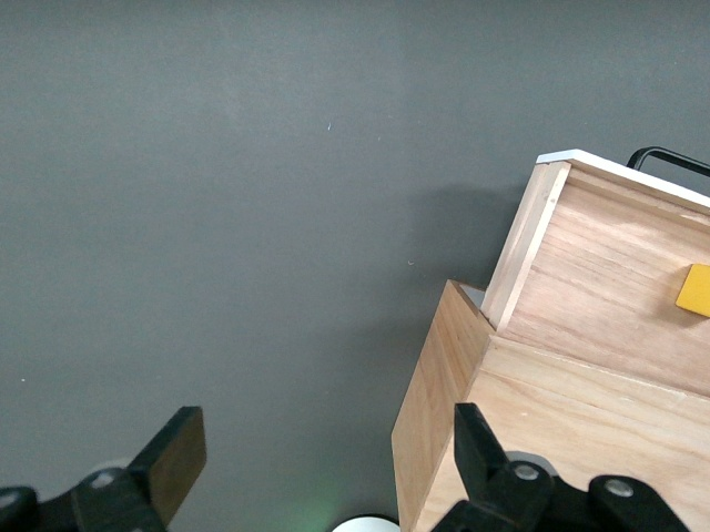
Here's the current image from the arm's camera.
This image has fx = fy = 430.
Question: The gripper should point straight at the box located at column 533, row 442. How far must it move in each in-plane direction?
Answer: 0.176 metres to the right and 0.122 metres down

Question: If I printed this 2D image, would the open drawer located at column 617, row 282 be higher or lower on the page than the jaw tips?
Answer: higher

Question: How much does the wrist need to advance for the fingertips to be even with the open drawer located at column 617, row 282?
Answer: 0.315 metres

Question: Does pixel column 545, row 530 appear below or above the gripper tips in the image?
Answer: below

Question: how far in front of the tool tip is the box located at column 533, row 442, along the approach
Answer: 0.232 metres

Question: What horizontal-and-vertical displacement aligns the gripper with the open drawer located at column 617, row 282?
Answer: 0.298 metres to the right and 0.022 metres up

